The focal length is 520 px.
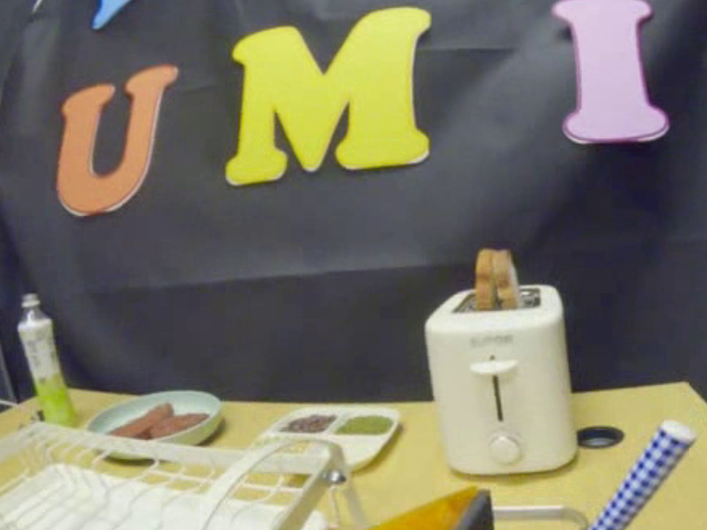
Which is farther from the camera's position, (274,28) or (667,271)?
(274,28)

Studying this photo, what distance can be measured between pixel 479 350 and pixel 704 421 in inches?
11.25

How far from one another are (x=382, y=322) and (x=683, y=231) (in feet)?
1.570

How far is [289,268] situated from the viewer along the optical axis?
2.681ft

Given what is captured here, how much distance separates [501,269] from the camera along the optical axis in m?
0.518

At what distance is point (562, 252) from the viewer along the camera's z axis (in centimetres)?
70.0

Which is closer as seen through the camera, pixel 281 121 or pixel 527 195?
pixel 527 195

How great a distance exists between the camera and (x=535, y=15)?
721mm

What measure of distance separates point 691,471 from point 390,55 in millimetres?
776

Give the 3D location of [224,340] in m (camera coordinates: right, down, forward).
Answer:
(-0.230, 0.133, 0.854)

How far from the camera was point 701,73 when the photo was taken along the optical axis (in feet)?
2.074

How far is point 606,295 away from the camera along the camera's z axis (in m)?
0.680

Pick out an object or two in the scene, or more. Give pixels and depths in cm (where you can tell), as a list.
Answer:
- white toaster (503, 385): 40.1 cm
- divided tray (332, 429): 60.7 cm
- green tube (45, 361)
- white wire dish rack (113, 514)
- black ring (598, 437)
- blue-and-white checked handle (625, 501)

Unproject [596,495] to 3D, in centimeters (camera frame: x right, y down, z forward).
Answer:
(17.9, 21.8, 35.1)

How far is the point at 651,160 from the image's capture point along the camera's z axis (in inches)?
25.99

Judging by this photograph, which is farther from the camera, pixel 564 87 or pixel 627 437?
pixel 564 87

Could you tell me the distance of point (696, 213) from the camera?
63.8 cm

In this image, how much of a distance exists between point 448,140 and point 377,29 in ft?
0.880
